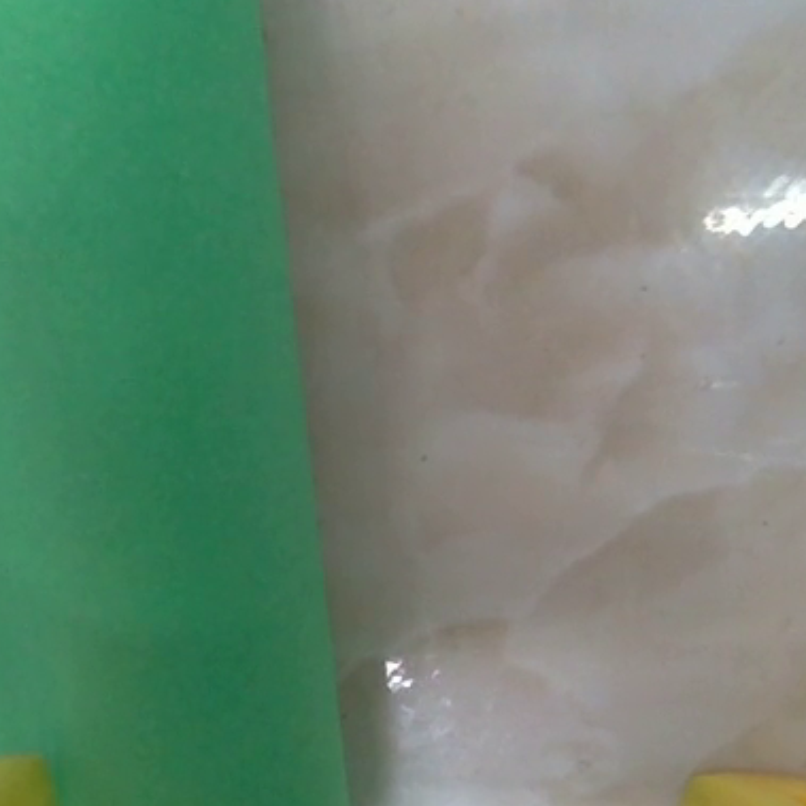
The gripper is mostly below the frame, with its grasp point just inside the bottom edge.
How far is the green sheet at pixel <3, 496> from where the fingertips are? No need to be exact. Around 51 millimeters to the green sheet at pixel <3, 496>.
